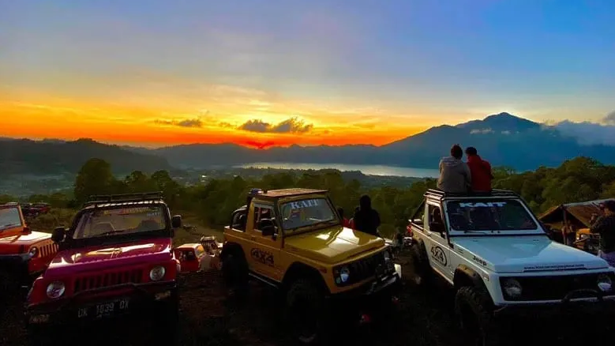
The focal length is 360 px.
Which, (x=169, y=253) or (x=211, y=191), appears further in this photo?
(x=211, y=191)

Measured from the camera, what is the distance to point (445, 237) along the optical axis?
20.3 feet

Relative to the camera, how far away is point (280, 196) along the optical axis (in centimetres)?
657

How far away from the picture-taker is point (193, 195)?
4723 cm

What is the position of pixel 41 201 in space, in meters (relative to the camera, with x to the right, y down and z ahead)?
(-30.65, 3.24, 42.40)

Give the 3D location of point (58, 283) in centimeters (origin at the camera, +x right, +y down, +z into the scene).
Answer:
(-332, 148, 489)

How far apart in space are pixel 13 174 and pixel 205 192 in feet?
143

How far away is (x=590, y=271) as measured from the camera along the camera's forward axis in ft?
14.7

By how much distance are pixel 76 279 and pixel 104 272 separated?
34 cm

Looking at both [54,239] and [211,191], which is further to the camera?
[211,191]

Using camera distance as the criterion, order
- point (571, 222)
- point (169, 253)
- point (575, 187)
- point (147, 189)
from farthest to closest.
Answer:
point (147, 189) → point (575, 187) → point (571, 222) → point (169, 253)

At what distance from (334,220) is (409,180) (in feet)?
177

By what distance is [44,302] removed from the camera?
4.75m

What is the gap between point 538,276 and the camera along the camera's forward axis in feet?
14.6

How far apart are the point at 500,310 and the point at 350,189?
36708mm

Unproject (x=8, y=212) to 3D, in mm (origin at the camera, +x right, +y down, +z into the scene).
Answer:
(-7619, 997, 9381)

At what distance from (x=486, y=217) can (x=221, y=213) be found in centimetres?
3584

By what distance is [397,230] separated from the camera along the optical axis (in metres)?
28.7

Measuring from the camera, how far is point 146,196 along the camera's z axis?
7753mm

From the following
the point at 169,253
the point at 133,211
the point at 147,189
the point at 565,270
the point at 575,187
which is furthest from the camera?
the point at 147,189

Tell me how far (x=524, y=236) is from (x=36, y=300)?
7206 mm

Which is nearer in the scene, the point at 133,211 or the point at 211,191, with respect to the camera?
the point at 133,211

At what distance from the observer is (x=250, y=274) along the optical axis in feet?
22.9
